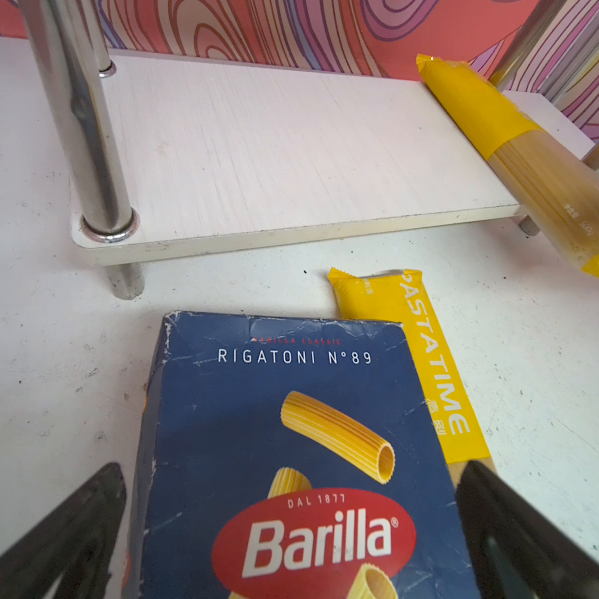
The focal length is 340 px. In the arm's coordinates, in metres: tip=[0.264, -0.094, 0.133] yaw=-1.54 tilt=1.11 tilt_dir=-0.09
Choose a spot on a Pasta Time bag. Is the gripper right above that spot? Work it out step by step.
Pasta Time bag: at (430, 363)
Where the gripper would land: (253, 509)
Error right in the image ≈ 0.131 m
Error up in the image ≈ 0.091 m
Image right, in the arm's axes = (cos(yaw), sin(yaw)) = (cos(-1.54), sin(-1.54)) = (0.031, -1.000)
Image up, in the arm's axes = (-sin(yaw), cos(yaw)) = (1.000, 0.031)
Move = error right · image right + error up · image up = 0.131 · (0.031, -1.000) + 0.091 · (1.000, 0.031) = (0.095, -0.128) m
New position = tip + move = (0.264, -0.094) + (0.095, -0.128) = (0.359, -0.222) m
Length of the move = √(0.095² + (-0.128)²) = 0.159 m
Lined up (within 0.02 m)? 0.159 ≥ 0.02, so no
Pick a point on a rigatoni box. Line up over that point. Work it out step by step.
Rigatoni box: at (275, 415)
Where the gripper would land: (253, 509)
Error right in the image ≈ 0.008 m
Error up in the image ≈ 0.037 m
Image right, in the arm's axes = (cos(yaw), sin(yaw)) = (cos(-1.54), sin(-1.54)) = (0.031, -1.000)
Image up, in the arm's axes = (-sin(yaw), cos(yaw)) = (1.000, 0.031)
Move = error right · image right + error up · image up = 0.008 · (0.031, -1.000) + 0.037 · (1.000, 0.031) = (0.037, -0.007) m
New position = tip + move = (0.264, -0.094) + (0.037, -0.007) = (0.301, -0.101) m
Length of the move = √(0.037² + (-0.007)²) = 0.038 m
Lined up already (within 0.02 m)? 0.038 ≥ 0.02, so no
